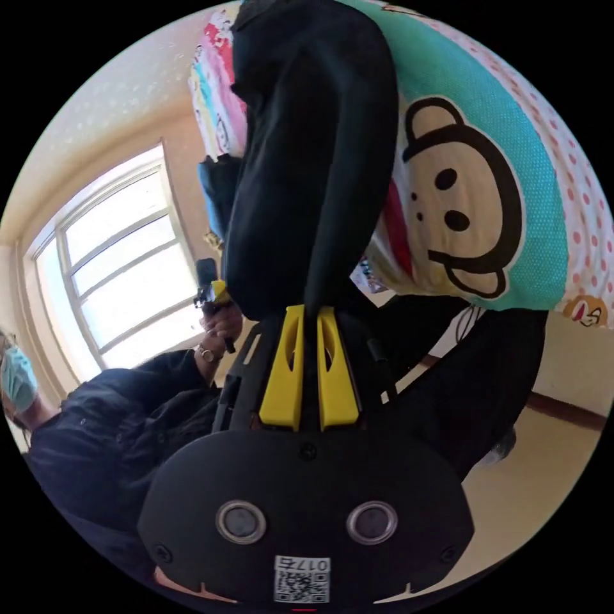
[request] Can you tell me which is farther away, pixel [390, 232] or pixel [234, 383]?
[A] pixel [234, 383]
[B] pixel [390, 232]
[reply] B
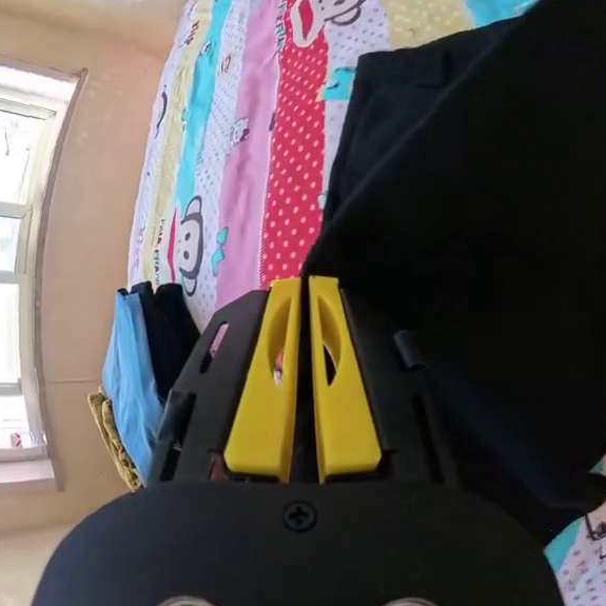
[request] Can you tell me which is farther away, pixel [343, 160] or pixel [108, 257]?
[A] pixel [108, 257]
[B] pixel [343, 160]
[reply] A
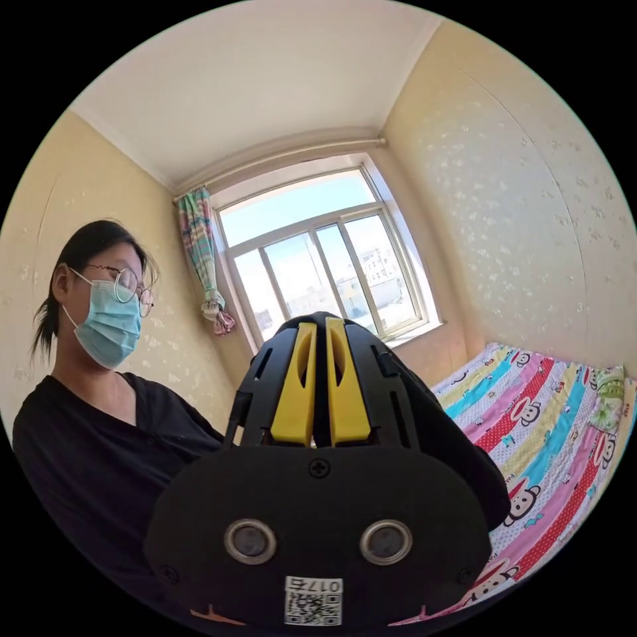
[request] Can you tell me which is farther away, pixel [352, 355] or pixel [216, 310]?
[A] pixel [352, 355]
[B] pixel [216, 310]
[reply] B
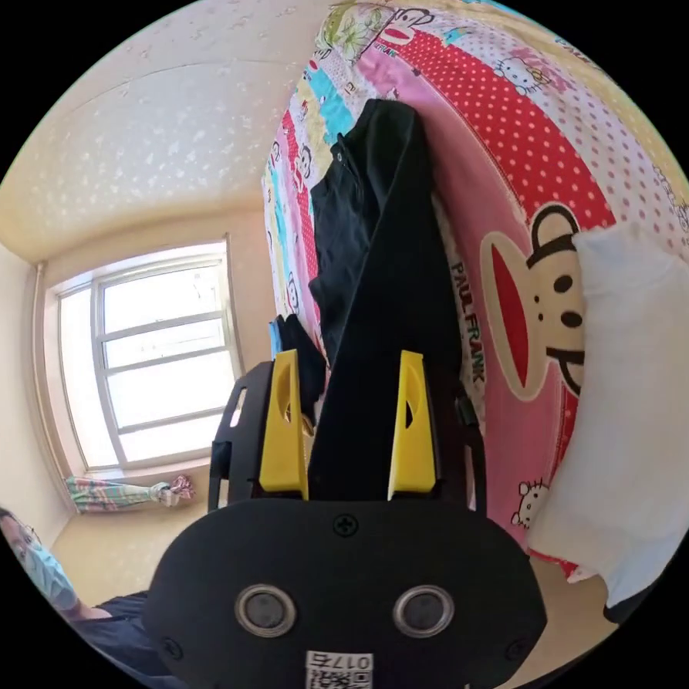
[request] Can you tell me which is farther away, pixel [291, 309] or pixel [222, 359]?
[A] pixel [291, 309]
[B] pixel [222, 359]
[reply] B
